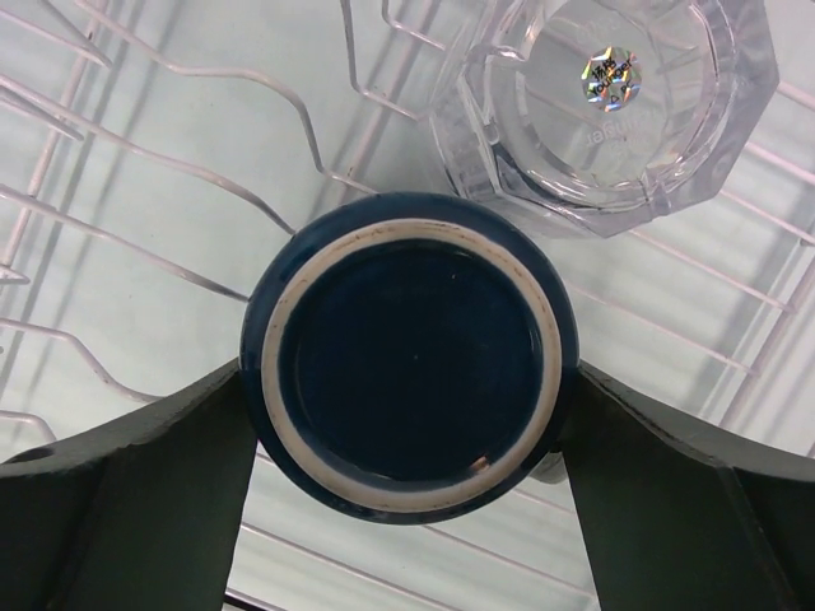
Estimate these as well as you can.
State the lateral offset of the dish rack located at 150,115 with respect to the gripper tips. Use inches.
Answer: 4.3 in to the left
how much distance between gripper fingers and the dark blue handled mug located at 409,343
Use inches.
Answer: 1.2 in
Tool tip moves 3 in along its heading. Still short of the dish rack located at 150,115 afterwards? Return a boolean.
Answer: true
